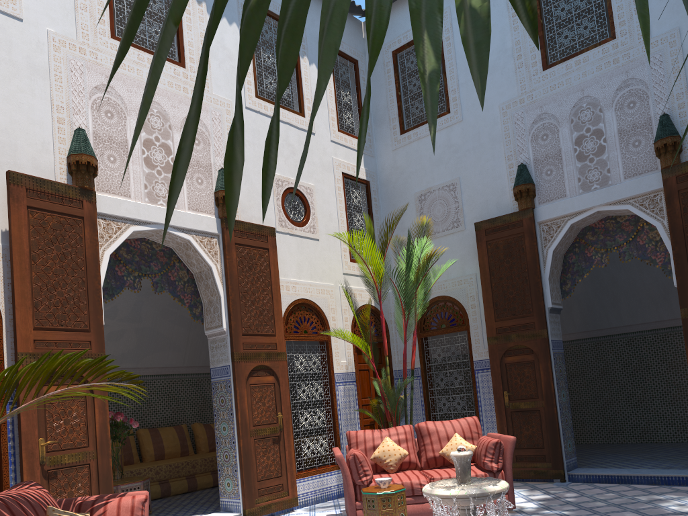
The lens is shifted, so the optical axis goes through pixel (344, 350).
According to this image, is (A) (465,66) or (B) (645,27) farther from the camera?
(A) (465,66)

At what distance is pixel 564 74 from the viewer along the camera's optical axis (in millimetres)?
5289

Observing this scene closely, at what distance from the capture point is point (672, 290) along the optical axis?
6769 millimetres

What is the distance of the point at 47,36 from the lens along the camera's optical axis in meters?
4.03

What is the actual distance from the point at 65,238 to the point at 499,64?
433 centimetres

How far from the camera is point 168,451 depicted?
21.5 feet

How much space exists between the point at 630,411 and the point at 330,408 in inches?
151

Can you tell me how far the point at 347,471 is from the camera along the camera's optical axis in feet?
14.0

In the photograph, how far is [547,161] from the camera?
5.39 m

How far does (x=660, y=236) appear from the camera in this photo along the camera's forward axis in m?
5.04

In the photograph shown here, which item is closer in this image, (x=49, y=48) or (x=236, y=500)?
(x=49, y=48)

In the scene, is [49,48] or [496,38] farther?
[496,38]

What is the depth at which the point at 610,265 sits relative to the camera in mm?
7221

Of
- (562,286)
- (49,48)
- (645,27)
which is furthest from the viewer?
(562,286)

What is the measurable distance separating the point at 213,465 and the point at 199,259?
266 cm

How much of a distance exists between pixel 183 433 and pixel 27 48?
4.16 metres

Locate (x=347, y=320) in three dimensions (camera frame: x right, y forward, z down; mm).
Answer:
(31, 6000, -314)

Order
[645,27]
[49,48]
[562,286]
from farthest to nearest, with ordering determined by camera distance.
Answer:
1. [562,286]
2. [49,48]
3. [645,27]

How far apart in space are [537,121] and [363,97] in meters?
2.13

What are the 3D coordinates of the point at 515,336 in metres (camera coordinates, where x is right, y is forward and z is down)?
(1.60, 5.50, -0.13)

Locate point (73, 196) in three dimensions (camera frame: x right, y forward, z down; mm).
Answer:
(-1810, 3939, -1034)

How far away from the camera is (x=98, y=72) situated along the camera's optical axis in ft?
14.0

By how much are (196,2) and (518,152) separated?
3.16 metres
